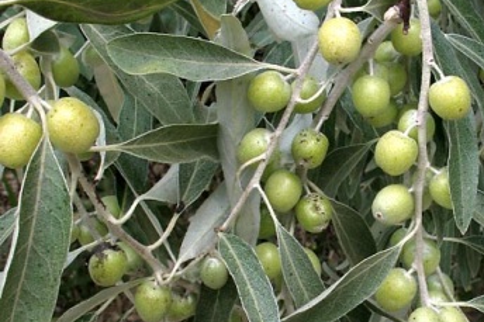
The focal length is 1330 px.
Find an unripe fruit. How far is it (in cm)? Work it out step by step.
Location: (72, 125)
Endpoints: (59, 99), (85, 152)
Span in the image = sqrt((85 - 59)^2 + (152 - 99)^2) = 59 px
True span ≈ 1.3 cm
Depth = focal length * true span / span in the image = 1330 * 1.3 / 59 = 29.3 cm
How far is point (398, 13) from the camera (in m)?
0.316
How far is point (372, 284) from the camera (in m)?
0.323
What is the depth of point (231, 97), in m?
0.334
